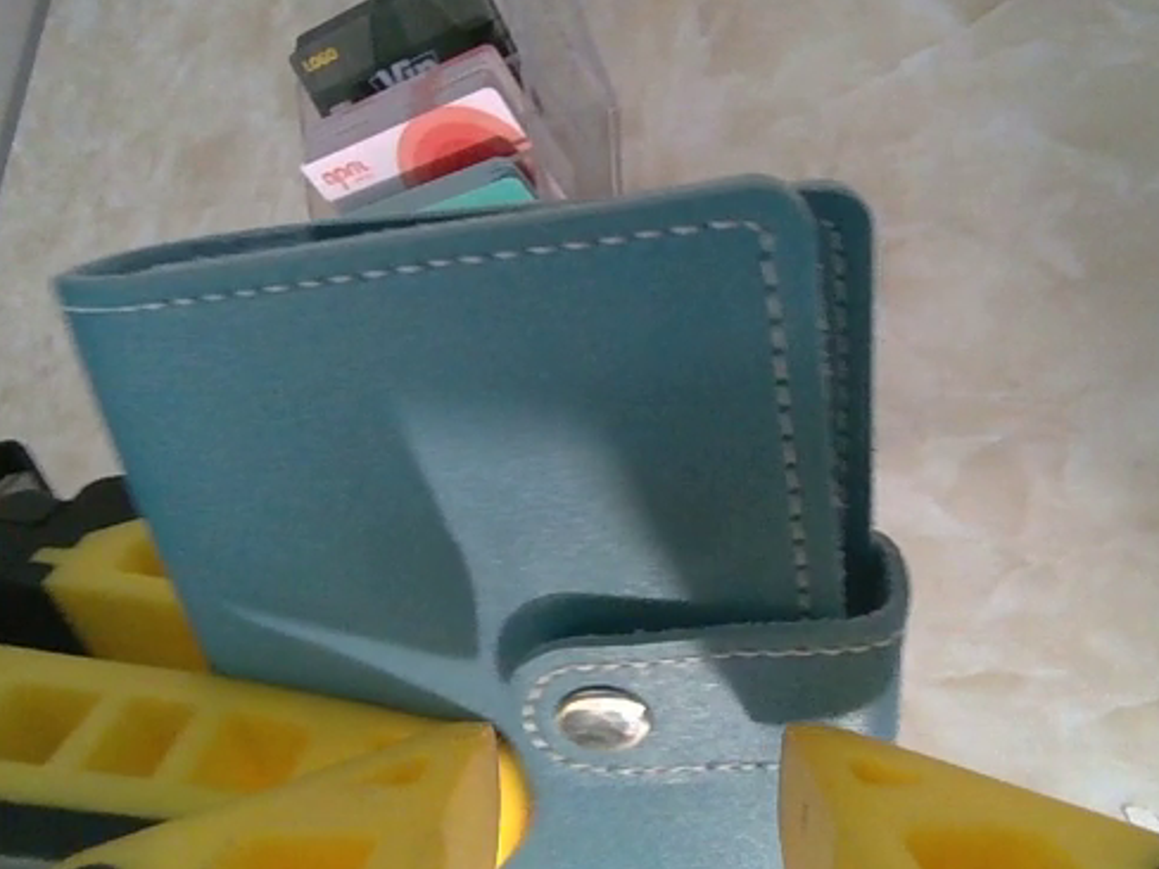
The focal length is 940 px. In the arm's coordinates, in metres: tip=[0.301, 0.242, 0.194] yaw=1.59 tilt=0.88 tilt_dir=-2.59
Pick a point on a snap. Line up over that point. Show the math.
Snap: at (604, 722)
Going straight down, the gripper lands at: (687, 764)
Gap right in the picture ≈ -0.007 m
Gap up in the picture ≈ 0.004 m
Picture right, in the arm's axes = (cos(yaw), sin(yaw)) = (cos(1.59), sin(1.59)) = (-0.019, 1.000)
Picture up, in the arm's axes = (-sin(yaw), cos(yaw)) = (-1.000, -0.019)
Move = gap right × picture right + gap up × picture up = -0.007 × (-0.019, 1.000) + 0.004 × (-1.000, -0.019) = (-0.004, -0.007) m
Target = tip + move = (0.301, 0.242) + (-0.004, -0.007) = (0.297, 0.235) m
Length of the move = √((-0.004)² + (-0.007)²) = 0.008 m
Lined up before the move (within 0.02 m)? 0.008 < 0.02, so yes
